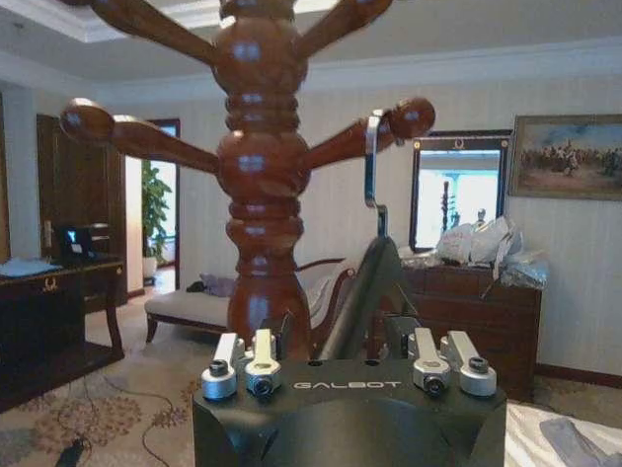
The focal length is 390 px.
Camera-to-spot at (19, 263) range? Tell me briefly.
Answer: Maybe 8.3 ft.
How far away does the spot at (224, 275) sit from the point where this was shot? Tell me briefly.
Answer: Maybe 12.9 ft.
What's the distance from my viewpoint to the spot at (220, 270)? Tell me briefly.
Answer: About 13.0 ft from the camera.
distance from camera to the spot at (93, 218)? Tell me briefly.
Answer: Around 13.7 ft.
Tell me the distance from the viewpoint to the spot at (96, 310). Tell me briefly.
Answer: Close to 13.6 ft.
